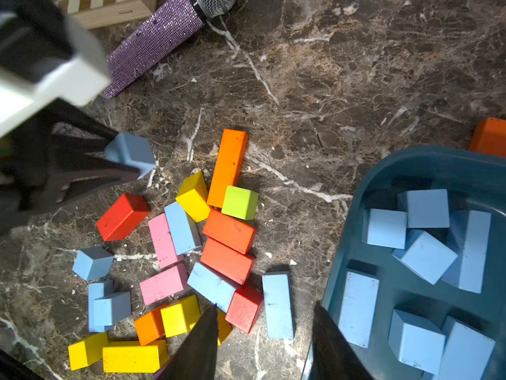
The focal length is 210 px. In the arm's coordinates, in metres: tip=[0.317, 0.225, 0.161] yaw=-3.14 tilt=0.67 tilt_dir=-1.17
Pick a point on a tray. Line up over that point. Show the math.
Tray: pixel (455, 171)
Spot straight below the gripper: (303, 265)
Gap right in the image ≈ 0.126 m
Gap up in the image ≈ 0.080 m
Image right, in the arm's axes = (cos(yaw), sin(yaw)) = (cos(-3.14), sin(-3.14)) = (-1.000, -0.002)
Image up, in the arm's axes = (-sin(yaw), cos(yaw)) = (0.002, -1.000)
Move = gap right × image right + gap up × image up = 0.126 × (-1.000, -0.002) + 0.080 × (0.002, -1.000) = (-0.126, -0.080) m
New position = tip + move = (0.317, 0.225) + (-0.126, -0.080) = (0.191, 0.145) m
Length of the move = √((-0.126)² + (-0.080)²) = 0.149 m
Lined up already (within 0.02 m)? 0.149 ≥ 0.02, so no
